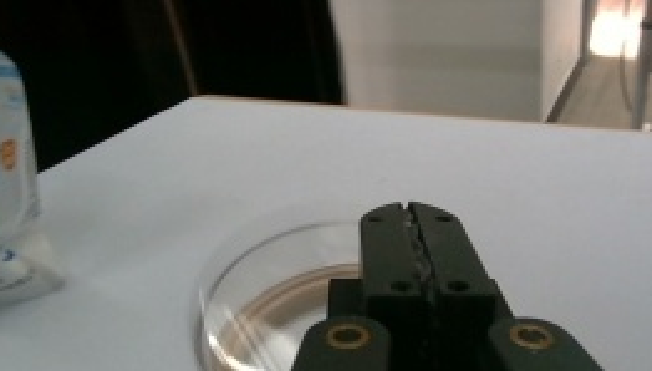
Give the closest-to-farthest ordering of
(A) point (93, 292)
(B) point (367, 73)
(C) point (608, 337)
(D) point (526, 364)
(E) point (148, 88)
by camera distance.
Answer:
(D) point (526, 364), (C) point (608, 337), (A) point (93, 292), (E) point (148, 88), (B) point (367, 73)

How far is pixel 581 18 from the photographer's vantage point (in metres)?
2.185

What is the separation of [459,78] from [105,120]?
1.087 metres

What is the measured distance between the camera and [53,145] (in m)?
1.389

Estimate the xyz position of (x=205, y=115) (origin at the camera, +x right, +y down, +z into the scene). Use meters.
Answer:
(-0.136, -0.079, 0.632)

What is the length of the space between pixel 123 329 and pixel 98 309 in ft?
0.108

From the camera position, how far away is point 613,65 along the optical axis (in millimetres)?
2248

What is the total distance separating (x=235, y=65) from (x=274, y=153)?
4.305ft

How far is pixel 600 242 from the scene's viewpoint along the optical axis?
314 mm

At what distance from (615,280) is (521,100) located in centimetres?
155.2

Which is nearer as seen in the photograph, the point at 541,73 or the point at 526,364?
the point at 526,364

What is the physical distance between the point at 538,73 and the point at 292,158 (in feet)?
4.578

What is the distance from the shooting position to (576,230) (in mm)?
330

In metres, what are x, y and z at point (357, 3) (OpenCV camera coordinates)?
(0.108, -0.604, 1.836)

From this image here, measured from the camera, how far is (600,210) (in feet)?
1.123

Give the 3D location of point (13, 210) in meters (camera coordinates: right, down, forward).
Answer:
(-0.191, 0.016, 0.342)

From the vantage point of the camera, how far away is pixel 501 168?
0.415m

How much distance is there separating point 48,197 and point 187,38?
1.245 metres

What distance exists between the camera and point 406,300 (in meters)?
0.080

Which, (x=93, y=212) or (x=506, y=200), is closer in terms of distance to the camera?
(x=506, y=200)

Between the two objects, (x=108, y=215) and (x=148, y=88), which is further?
(x=148, y=88)

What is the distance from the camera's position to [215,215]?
42.7 centimetres

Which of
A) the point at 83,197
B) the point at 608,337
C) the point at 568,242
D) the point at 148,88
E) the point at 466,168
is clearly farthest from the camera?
the point at 148,88
